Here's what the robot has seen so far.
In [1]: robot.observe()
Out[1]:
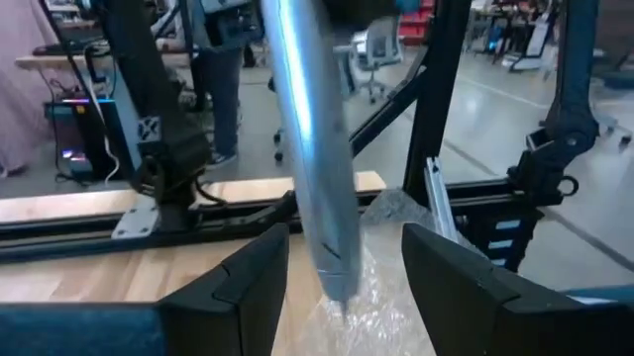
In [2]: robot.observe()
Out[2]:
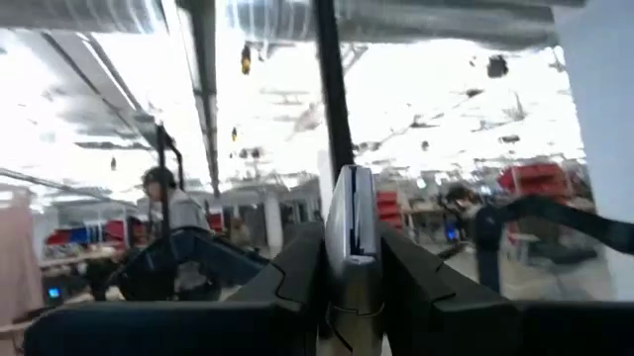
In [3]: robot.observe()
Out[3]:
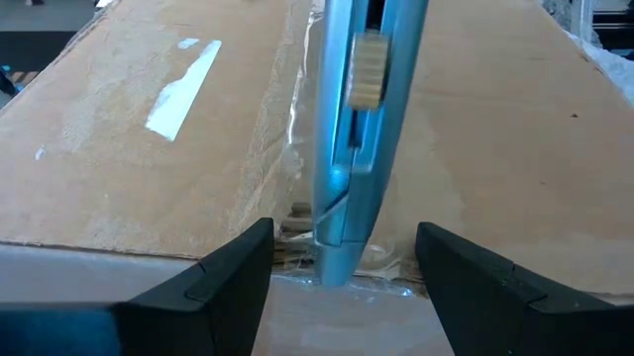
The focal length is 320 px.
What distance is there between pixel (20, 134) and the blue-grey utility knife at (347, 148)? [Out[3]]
176 millimetres.

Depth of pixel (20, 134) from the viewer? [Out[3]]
158 millimetres.

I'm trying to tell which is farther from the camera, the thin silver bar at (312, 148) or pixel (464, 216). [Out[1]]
Pixel (464, 216).

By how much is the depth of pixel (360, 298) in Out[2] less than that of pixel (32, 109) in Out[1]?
2196 millimetres.

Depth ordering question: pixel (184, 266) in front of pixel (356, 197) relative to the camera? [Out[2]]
No.

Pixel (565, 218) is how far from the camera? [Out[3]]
128 millimetres.

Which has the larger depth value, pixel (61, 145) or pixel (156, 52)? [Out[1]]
Pixel (61, 145).

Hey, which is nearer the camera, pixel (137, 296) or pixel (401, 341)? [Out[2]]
Pixel (401, 341).

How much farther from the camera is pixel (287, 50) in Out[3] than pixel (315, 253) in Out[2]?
136 millimetres.

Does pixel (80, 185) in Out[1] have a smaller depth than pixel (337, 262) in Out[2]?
No.

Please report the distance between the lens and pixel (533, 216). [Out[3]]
128 millimetres.

